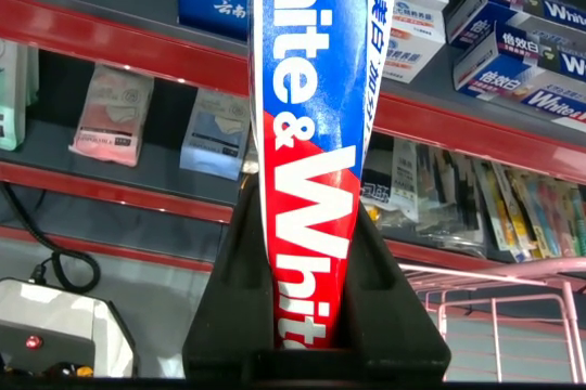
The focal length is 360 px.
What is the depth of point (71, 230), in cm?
100.5
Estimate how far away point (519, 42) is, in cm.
31.1
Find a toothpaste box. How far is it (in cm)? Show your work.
Location: (519, 72)
Edge pixels: (530, 113), (553, 43)
Apparent size = √((553 - 530)² + (113 - 43)²) = 74 px
Actual size ≈ 6.6 cm
Depth = focal length × actual size / apparent size = 360 × 6.6 / 74 = 32.1 cm
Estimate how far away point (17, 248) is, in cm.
101.6
